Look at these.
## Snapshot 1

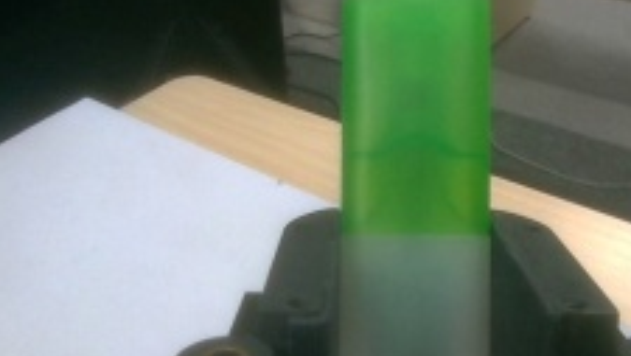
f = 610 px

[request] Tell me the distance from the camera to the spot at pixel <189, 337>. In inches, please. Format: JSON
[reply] {"estimate_in": 11.5}
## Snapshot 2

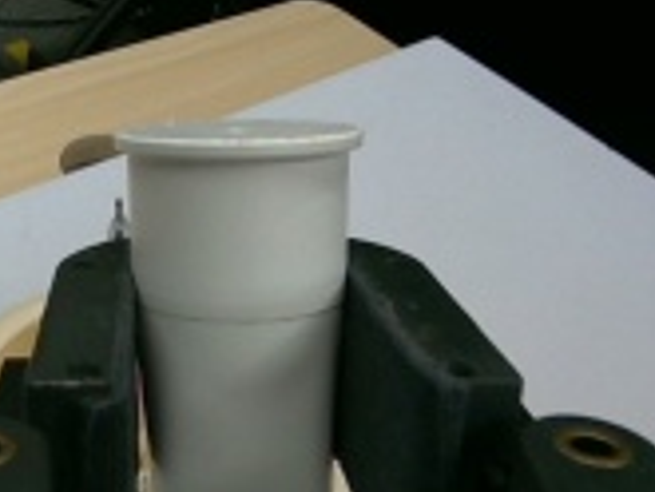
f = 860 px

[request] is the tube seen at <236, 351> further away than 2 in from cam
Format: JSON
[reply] {"estimate": true}
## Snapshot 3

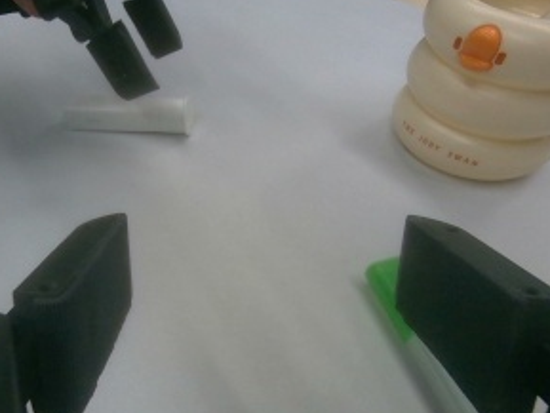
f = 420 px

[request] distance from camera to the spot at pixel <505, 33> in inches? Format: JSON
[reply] {"estimate_in": 8.5}
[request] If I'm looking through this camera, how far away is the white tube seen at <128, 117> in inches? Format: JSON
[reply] {"estimate_in": 11.0}
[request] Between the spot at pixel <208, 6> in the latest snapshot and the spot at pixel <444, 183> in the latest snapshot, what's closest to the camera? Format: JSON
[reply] {"estimate": "spot at pixel <444, 183> in the latest snapshot"}
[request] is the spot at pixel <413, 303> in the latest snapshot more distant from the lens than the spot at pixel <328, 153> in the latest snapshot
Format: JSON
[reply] {"estimate": false}
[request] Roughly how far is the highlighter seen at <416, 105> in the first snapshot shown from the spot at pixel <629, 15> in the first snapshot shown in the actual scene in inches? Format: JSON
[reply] {"estimate_in": 92.5}
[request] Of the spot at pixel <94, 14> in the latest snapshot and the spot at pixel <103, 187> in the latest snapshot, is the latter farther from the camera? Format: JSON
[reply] {"estimate": true}
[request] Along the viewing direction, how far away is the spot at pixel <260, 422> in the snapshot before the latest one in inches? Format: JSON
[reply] {"estimate_in": 3.3}
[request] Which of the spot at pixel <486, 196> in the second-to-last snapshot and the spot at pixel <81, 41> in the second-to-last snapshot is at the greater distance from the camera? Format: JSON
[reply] {"estimate": "spot at pixel <81, 41> in the second-to-last snapshot"}
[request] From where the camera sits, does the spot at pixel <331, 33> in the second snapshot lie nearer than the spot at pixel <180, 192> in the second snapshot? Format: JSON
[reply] {"estimate": false}
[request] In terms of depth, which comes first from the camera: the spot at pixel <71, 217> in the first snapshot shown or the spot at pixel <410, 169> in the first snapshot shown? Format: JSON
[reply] {"estimate": "spot at pixel <410, 169> in the first snapshot shown"}
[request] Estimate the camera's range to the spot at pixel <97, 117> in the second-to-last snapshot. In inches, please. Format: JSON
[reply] {"estimate_in": 17.5}
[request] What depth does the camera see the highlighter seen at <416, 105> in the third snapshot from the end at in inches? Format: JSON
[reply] {"estimate_in": 3.1}
